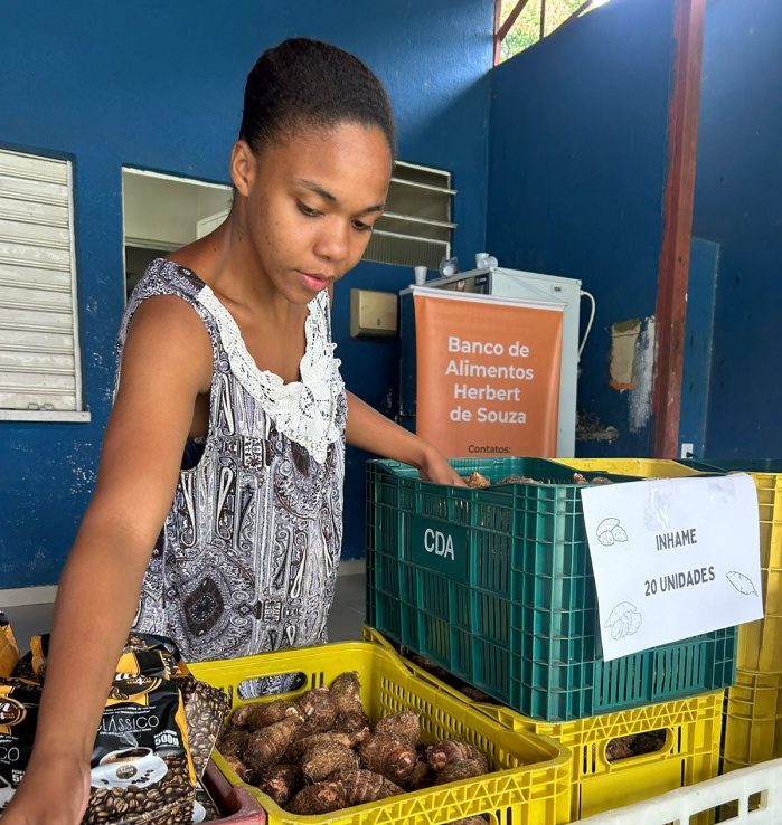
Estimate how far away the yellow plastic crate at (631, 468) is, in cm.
137.9
